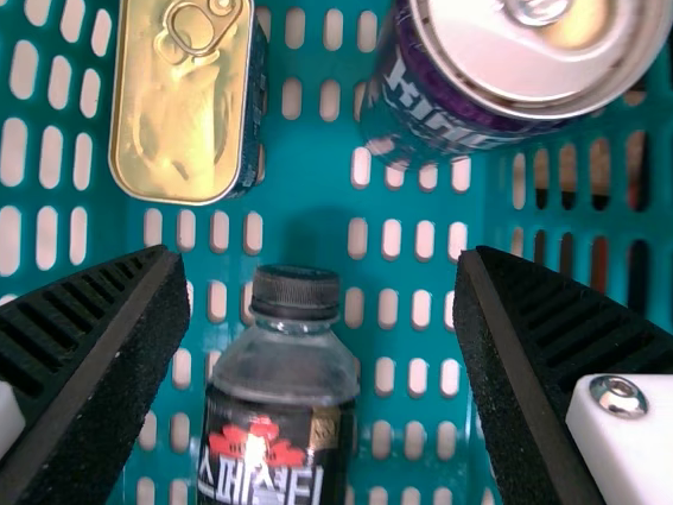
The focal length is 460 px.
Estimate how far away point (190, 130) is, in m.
0.195
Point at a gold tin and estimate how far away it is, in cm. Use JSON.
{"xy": [177, 82], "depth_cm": 19.5}
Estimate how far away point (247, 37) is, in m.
0.195
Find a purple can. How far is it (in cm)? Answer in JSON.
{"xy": [448, 95], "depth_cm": 10.1}
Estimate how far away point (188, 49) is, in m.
0.196
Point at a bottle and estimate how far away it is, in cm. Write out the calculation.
Pixel: (279, 416)
Edges: (207, 384), (356, 399)
Size in the image = √((356 - 207)² + (399 - 384)²) = 150 px
True size ≈ 6.2 cm
Depth = focal length · true size / size in the image = 460 · 6.2 / 150 = 19.0 cm
